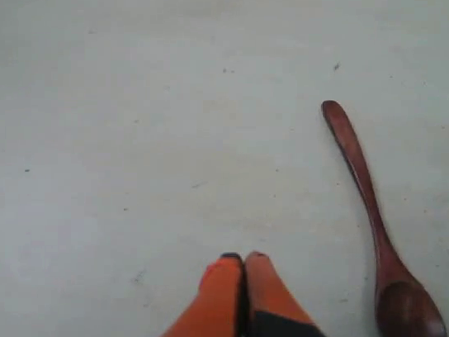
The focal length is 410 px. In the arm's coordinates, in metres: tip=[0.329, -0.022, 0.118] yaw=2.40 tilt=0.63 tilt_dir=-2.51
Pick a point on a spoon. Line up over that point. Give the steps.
Spoon: pixel (410, 322)
Spot straight below the gripper: (211, 281)
Offset right in the picture ≈ 0.114 m
Offset up in the picture ≈ -0.021 m
Picture right, in the arm's axes = (cos(yaw), sin(yaw)) = (cos(2.40), sin(2.40)) = (-0.737, 0.675)
Picture up, in the arm's axes = (-sin(yaw), cos(yaw)) = (-0.675, -0.737)
Move = offset right × picture right + offset up × picture up = 0.114 × (-0.737, 0.675) + (-0.021) × (-0.675, -0.737) = (-0.070, 0.092) m
Goal = tip + move = (0.329, -0.022) + (-0.070, 0.092) = (0.259, 0.070) m
Distance to move = √((-0.070)² + 0.092²) = 0.116 m
Lined up before the move (within 0.02 m)? 0.116 ≥ 0.02, so no
